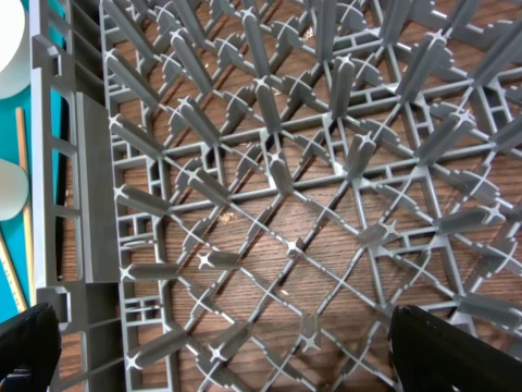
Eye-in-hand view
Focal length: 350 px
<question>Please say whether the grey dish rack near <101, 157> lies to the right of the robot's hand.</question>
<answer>no</answer>
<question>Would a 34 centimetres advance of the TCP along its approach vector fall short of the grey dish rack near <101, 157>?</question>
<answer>no</answer>
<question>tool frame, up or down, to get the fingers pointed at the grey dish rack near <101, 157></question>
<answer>down</answer>
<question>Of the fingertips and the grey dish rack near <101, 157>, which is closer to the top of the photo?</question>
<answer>the grey dish rack near <101, 157></answer>
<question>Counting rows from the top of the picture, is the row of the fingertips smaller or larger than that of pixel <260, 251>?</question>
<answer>larger</answer>
